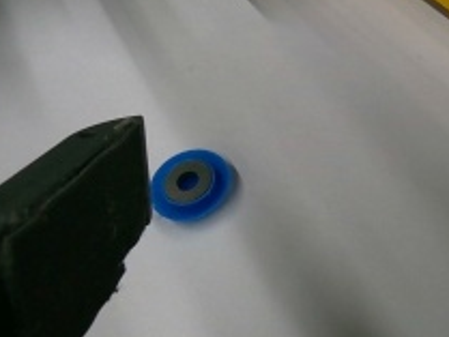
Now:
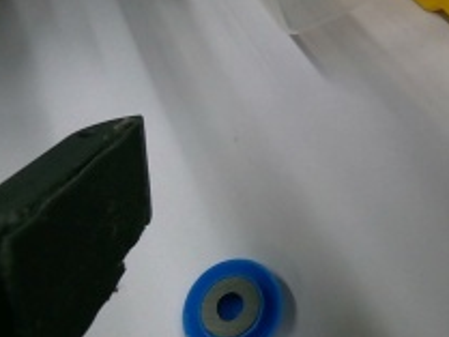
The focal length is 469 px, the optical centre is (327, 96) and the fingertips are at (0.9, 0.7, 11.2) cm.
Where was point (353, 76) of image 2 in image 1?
[292, 16]
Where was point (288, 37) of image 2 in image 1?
out of view
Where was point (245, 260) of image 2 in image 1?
[202, 150]
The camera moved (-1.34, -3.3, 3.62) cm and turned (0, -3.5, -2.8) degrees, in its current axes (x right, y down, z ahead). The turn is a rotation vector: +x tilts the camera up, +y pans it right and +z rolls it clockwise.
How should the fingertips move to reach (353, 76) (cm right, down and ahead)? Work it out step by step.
In image 1: (292, 16)
Lens distortion: small
Corrected for the turn = (292, 16) rotated by (0, 3.5, 2.8) degrees = (325, 15)
Shift in y = 15 - 76 = -61 px
Pixels from centre = 15 - 96 = -81 px
Depth = (focal length * move down - pixels from centre * move ahead) / shift = (469 * (-3.3) - (-81) * 3.62) / (-61) = (-1547.7 - (-293.22)) / (-61) = -1254.48 / (-61) = 20.6 cm
Right of the camera = (x - centre x) * depth / focal length = (353 - 327) * 20.6 / 469 = 1.1 cm
Down from the camera = (y - centre y) * depth / focal length = (76 - 96) * 20.6 / 469 = -0.9 cm
Offset = (right, down, depth) - fingertips = (1.1, -0.9, 20.6) - (0.9, 0.7, 11.2) = (0.2, -1.6, 9.4) cm
Between the fingers? no
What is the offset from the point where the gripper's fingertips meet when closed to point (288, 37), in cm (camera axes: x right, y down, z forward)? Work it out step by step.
In image 1: out of view, so can't triangulate
Depth ~ 22.1 cm
Right of the camera = (x - centre x) * depth / focal length = (288 - 327) * 22.1 / 469 = -1.8 cm
Down from the camera = (y - centre y) * depth / focal length = (37 - 96) * 22.1 / 469 = -2.8 cm
Offset = (right, down, depth) - fingertips = (-1.8, -2.8, 22.1) - (0.9, 0.7, 11.2) = (-2.7, -3.5, 10.9) cm
Between the fingers? no
